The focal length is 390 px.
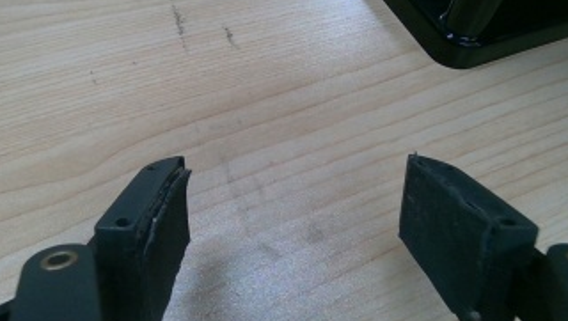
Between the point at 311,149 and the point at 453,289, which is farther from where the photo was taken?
the point at 311,149

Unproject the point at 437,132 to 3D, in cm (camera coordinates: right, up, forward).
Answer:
(5.9, 1.1, 15.3)

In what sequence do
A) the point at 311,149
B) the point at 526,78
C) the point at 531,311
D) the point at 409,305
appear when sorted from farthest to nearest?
the point at 526,78 → the point at 311,149 → the point at 409,305 → the point at 531,311

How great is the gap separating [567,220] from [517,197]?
1.6 centimetres

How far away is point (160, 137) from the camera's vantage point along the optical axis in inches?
5.85

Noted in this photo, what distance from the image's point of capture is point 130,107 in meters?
0.155

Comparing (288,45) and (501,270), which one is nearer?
(501,270)

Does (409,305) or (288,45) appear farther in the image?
(288,45)

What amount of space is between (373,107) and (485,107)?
4.4 cm

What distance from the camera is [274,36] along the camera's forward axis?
179 mm

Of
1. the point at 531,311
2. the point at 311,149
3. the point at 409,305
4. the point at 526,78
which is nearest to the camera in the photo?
the point at 531,311

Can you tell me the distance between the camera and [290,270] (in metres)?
0.124

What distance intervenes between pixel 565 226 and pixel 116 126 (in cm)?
16.5

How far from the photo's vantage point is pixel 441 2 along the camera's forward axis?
6.78 inches

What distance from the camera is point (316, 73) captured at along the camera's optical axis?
0.549ft

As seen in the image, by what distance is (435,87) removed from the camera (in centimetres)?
16.5

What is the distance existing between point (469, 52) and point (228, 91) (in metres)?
0.100

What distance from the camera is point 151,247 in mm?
71

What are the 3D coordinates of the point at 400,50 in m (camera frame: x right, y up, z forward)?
(0.051, 0.049, 0.175)

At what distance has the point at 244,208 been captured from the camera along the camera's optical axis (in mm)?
134

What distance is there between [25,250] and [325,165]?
0.356 feet

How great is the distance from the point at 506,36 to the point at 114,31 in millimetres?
173

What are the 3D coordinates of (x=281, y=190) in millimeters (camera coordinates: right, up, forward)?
(-1, -11, 138)
